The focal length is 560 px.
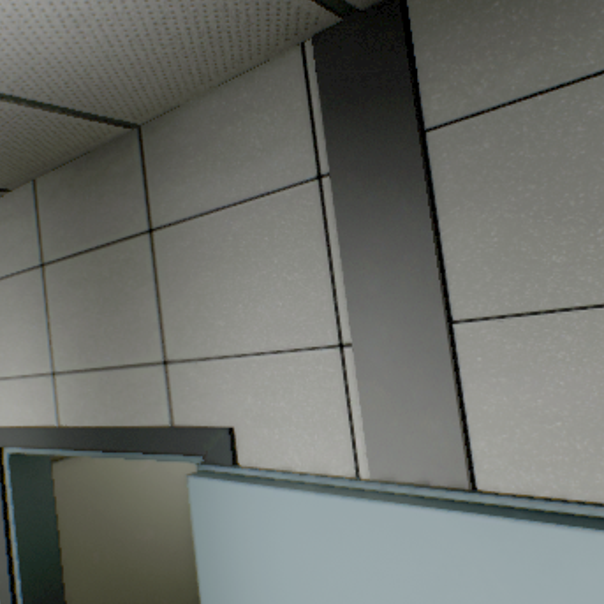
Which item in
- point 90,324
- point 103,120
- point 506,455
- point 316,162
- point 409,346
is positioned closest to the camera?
point 506,455

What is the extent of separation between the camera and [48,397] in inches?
107

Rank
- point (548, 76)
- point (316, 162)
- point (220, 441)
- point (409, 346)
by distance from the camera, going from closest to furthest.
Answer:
point (548, 76), point (409, 346), point (316, 162), point (220, 441)

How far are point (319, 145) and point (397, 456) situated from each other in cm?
89

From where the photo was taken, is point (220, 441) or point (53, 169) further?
point (53, 169)

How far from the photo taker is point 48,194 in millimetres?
2643

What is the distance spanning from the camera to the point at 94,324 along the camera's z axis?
8.03 feet

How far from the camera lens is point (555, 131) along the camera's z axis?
3.84 ft

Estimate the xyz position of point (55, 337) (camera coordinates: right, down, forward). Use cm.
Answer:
(-106, 15, 266)

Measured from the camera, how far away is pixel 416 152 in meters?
1.37

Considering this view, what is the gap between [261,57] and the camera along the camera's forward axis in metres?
1.67

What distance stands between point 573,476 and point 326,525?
2.07 ft

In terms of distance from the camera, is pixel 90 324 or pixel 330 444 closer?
pixel 330 444

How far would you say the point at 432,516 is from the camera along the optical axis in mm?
1230

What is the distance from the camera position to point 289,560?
62.5 inches

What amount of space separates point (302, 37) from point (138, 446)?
1572 millimetres

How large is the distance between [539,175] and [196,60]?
3.42ft

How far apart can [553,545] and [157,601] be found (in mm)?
3207

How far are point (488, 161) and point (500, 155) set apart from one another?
3 centimetres

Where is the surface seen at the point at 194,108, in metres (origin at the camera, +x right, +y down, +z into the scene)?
(-0.35, -0.67, 1.97)

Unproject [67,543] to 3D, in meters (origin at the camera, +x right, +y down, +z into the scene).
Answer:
(-1.23, 1.29, 3.28)

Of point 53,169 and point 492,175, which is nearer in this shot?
point 492,175

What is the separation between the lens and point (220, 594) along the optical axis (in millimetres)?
1835
